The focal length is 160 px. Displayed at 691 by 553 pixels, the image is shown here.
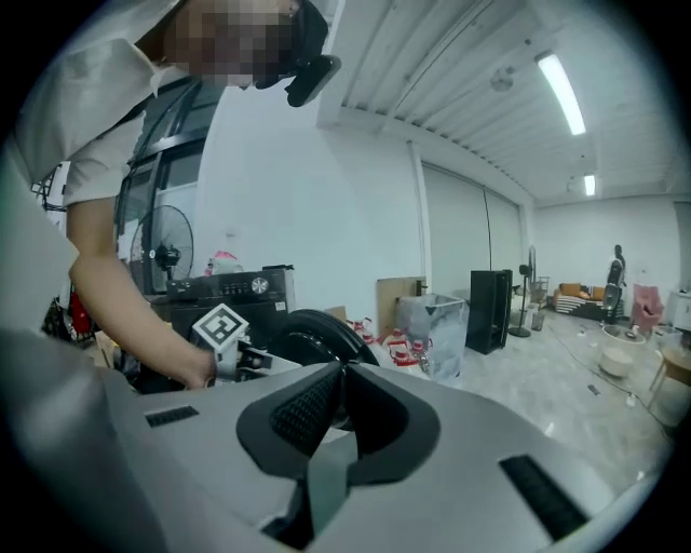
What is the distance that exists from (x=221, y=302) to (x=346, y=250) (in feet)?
3.866

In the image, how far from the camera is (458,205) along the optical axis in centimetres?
229.9

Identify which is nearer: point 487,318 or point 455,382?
point 455,382

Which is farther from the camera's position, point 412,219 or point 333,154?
point 412,219

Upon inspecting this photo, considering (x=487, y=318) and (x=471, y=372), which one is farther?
(x=487, y=318)

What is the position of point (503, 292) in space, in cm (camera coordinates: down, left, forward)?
(17.7, -200.8, 168.9)

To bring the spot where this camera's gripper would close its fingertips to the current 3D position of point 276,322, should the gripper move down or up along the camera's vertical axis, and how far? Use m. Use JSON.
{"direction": "down", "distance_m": 0.136}

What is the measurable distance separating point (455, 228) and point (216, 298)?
2946 millimetres

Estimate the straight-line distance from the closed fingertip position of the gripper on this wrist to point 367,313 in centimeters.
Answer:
162.9

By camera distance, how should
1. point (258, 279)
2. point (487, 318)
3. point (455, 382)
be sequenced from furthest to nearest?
point (487, 318), point (455, 382), point (258, 279)

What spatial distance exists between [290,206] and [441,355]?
1928mm

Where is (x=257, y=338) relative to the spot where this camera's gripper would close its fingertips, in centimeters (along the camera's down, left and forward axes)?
(21.1, 40.0, 53.9)

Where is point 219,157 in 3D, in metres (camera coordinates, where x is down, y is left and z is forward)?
(-1.221, 1.308, 1.167)

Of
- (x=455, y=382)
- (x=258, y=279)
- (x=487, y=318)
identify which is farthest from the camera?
(x=487, y=318)

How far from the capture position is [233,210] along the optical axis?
4.172 ft

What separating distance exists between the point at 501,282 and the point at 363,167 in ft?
7.173

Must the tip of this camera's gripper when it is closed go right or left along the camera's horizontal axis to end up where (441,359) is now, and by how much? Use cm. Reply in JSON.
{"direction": "right", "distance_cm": 82.6}

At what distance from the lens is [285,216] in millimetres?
1408

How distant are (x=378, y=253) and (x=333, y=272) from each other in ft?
1.693

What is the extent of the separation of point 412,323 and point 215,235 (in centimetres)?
200.7

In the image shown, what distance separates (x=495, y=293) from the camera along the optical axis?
5.427 feet

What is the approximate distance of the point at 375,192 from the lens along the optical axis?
64.32 inches

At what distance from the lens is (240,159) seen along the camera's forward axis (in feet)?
4.041

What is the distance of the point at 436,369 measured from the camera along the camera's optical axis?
127.4cm

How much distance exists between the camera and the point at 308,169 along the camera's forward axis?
56.10 inches

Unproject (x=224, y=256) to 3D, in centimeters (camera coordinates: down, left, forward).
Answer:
(-12.0, 68.3, 76.3)

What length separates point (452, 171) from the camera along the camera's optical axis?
216.3 centimetres
